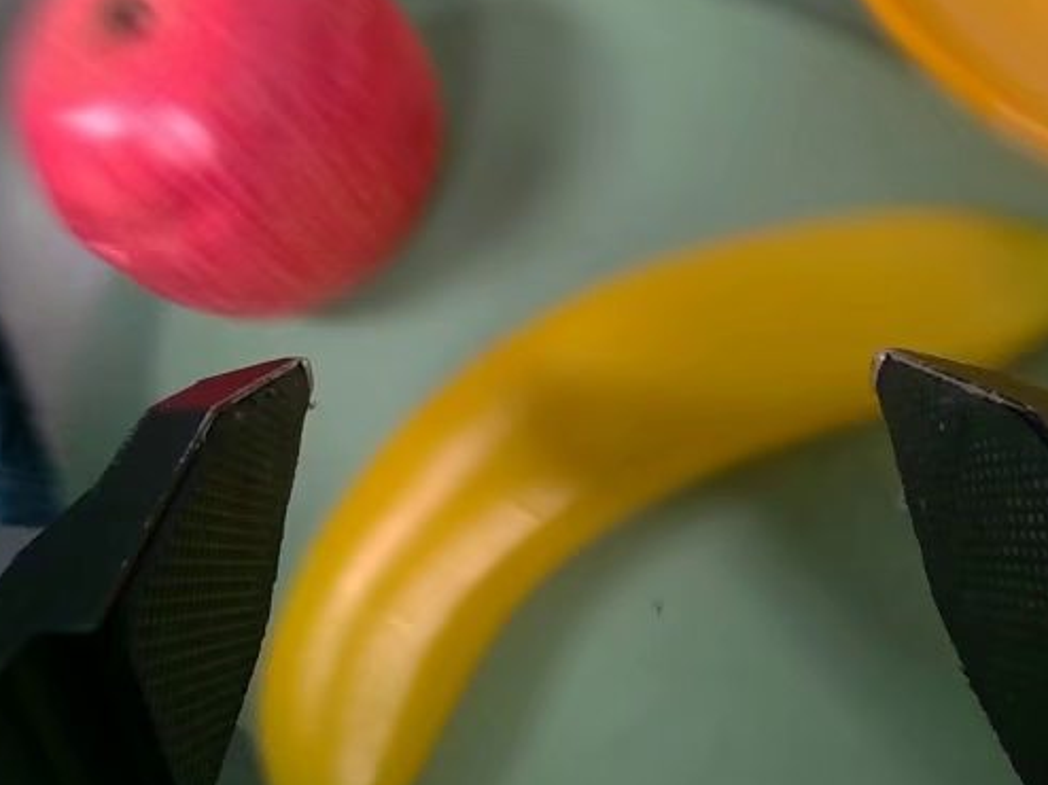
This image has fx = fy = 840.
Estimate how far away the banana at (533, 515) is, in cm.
13.0
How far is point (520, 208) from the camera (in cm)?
16.5
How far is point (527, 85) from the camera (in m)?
0.174
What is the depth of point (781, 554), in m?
0.128
